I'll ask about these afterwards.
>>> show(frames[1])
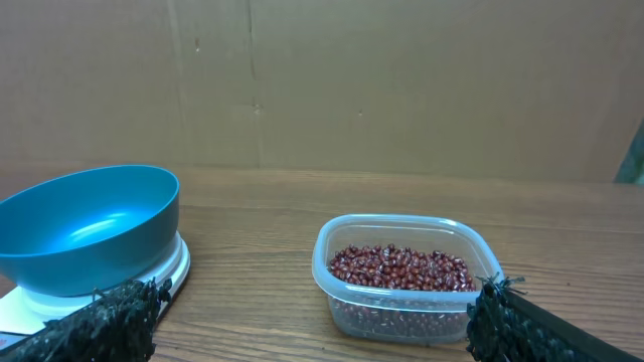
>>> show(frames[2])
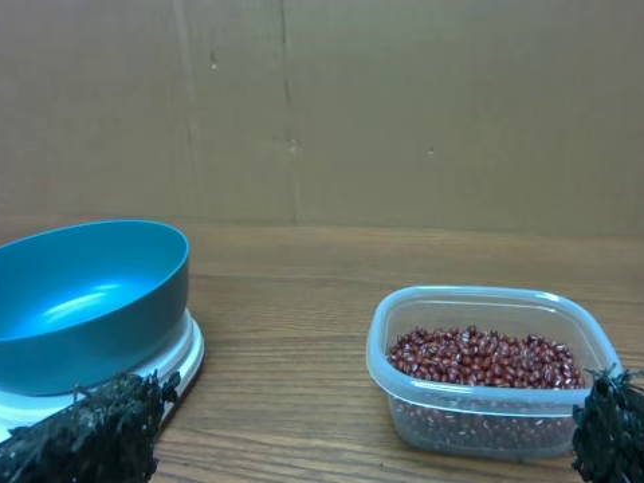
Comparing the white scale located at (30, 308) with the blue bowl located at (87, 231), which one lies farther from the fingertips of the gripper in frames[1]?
blue bowl
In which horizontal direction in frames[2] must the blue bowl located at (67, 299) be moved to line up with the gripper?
right
